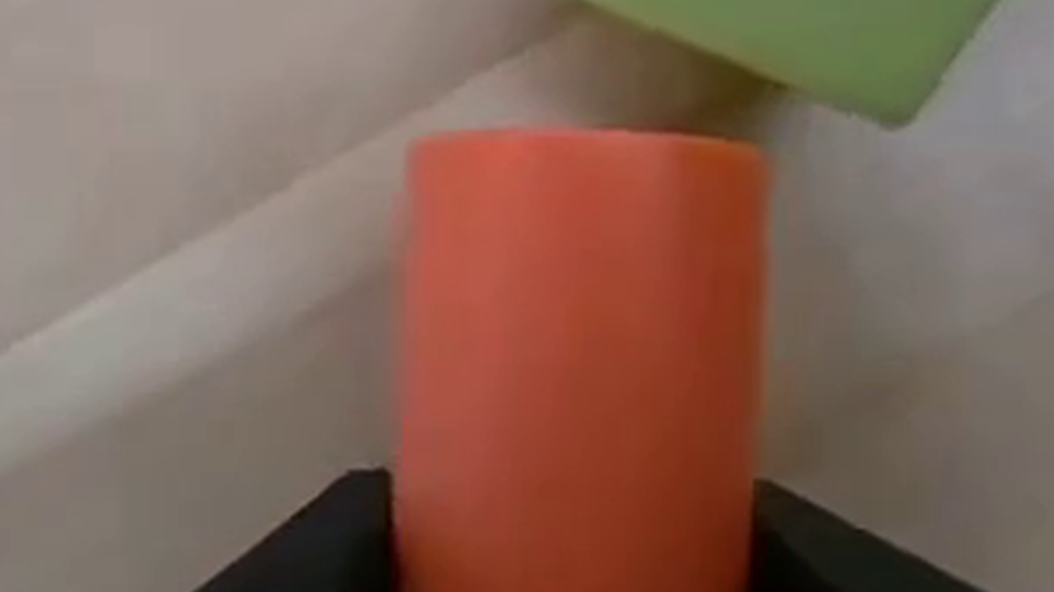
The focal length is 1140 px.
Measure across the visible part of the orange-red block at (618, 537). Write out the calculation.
True size ~ 2.8 cm
Opposite edges: (395, 531), (752, 542)
Apparent size = sqrt((752 - 395)**2 + (542 - 531)**2) = 357 px
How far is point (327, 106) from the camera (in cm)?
10.6
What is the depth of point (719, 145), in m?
0.08
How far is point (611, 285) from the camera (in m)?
0.08
